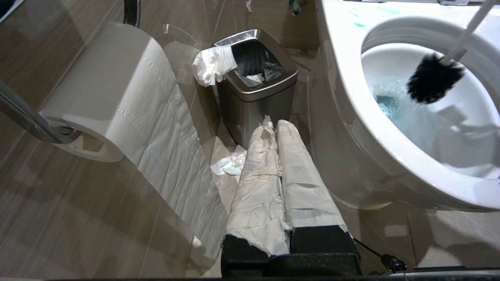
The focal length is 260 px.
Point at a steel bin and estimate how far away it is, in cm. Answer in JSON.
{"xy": [256, 93], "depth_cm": 62.6}
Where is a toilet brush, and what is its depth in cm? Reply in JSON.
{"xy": [433, 77], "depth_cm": 59.6}
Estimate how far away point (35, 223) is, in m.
0.244
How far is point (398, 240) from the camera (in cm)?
76.1
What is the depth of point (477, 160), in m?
0.464
